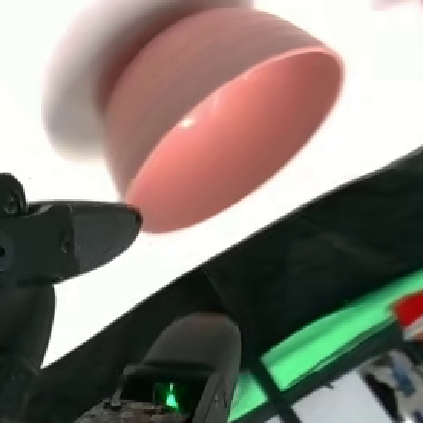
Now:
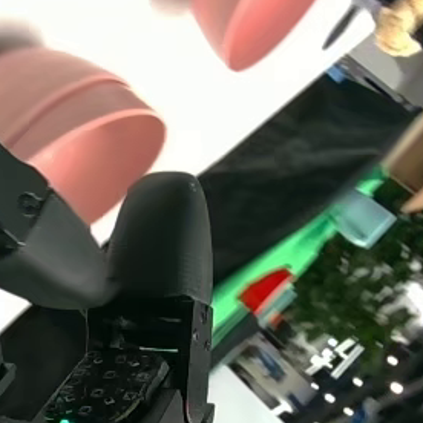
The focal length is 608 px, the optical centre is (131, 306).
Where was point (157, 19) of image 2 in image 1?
out of view
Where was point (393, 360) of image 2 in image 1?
out of view
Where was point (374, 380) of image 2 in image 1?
out of view
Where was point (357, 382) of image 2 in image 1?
out of view
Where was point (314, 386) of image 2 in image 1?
out of view
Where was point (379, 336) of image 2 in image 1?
out of view
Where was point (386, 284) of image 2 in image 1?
out of view
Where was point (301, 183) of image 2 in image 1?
out of view
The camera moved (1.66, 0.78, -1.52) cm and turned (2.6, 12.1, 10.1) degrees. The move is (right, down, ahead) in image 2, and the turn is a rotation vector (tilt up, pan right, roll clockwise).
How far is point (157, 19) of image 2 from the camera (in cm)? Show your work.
In image 1: out of view, so can't triangulate
Estimated depth: about 39.0 cm
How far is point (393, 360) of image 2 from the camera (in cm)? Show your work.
In image 1: out of view, so can't triangulate
Estimated depth: about 500.9 cm
